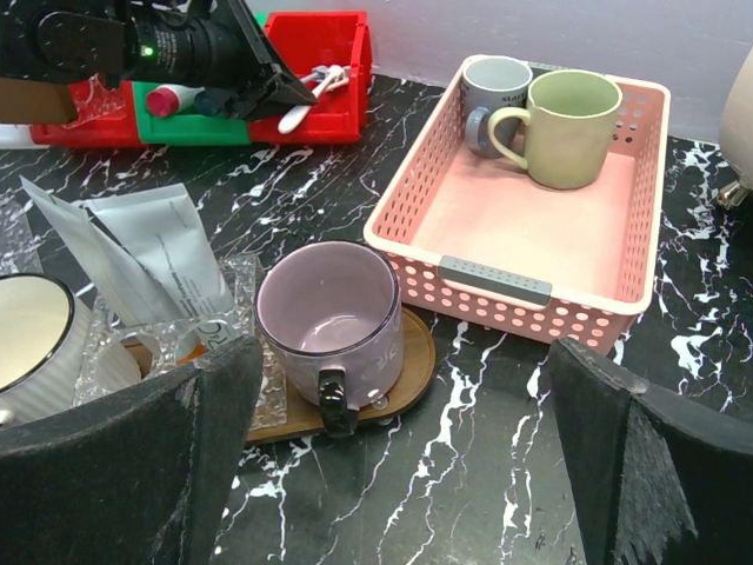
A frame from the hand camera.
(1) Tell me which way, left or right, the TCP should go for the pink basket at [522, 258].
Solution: Right.
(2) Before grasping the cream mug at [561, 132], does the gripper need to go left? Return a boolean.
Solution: False
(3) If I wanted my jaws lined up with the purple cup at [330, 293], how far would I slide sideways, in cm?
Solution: 6.2 centimeters left.
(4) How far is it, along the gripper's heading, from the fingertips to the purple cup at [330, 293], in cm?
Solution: 15.1 centimeters.
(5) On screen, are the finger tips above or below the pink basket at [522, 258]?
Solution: Below.
